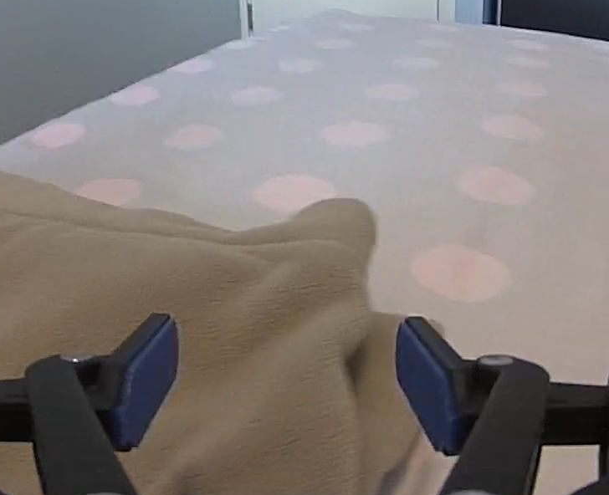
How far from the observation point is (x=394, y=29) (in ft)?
3.636

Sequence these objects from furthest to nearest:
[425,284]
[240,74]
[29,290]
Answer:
[240,74] → [425,284] → [29,290]

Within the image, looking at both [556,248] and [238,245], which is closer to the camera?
[238,245]

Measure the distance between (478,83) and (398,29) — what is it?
35.1 centimetres

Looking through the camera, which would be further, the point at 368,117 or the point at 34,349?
the point at 368,117

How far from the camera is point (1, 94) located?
1.451m

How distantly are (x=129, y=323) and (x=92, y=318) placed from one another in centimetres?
1.8

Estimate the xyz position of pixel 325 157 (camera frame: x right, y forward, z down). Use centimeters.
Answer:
(2.1, 61.8, -8.9)

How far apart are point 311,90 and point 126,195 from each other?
1.095 feet

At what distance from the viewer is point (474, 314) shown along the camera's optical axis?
0.399 meters

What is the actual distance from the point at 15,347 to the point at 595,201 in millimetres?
482

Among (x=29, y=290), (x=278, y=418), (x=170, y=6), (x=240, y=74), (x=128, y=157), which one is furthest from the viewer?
(x=170, y=6)

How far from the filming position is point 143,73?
192.2 cm

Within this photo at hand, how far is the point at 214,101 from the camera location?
2.541ft

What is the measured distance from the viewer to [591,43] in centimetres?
104.0

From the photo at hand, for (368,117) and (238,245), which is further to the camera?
(368,117)

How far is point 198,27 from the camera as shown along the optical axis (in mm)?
2101

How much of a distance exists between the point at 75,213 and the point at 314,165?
0.989 ft

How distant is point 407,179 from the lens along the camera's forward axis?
57.2 centimetres

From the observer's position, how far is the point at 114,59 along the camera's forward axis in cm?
178.9

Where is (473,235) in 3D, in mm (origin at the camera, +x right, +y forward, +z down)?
(134, 483, -8)

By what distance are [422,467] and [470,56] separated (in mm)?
789

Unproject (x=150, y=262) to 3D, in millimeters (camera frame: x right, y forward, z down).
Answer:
(-73, 292, 8)
